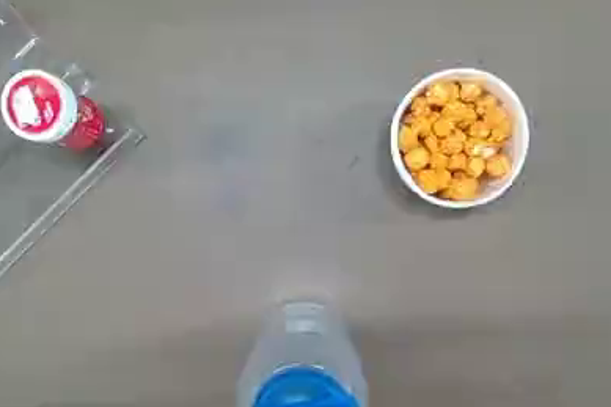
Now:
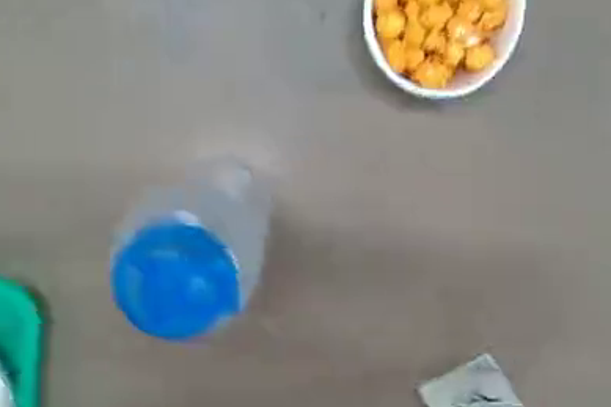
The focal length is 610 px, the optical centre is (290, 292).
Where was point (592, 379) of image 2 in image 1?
out of view
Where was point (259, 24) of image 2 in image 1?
[303, 180]
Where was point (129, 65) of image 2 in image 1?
[201, 239]
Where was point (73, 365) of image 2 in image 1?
out of view
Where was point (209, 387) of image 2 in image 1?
out of view
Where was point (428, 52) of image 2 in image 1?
[453, 171]
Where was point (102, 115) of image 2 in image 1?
[186, 285]
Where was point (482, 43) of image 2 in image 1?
[498, 152]
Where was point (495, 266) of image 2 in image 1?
[562, 336]
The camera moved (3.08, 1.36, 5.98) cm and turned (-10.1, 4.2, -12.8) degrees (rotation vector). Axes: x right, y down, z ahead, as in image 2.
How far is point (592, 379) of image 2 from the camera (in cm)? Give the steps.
In image 1: out of view, so can't triangulate
Depth by eye ≈ 59.5 cm
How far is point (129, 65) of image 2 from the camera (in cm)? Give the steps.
In image 1: (201, 239)
Lens distortion: small
Without the rotation = (201, 239) rotated by (10.1, -4.2, 12.8) degrees = (178, 102)
Shift in x = 178 - 129 = 49 px
Pixels from centre = 178 - 290 = -112 px
Depth = (focal length × move right - pixels from centre × move ahead) / shift = (610 × 3.08 - (-112) × 5.98) / 49 = (1878.8 - (-669.76)) / 49 = 2548.56 / 49 = 52.0 cm
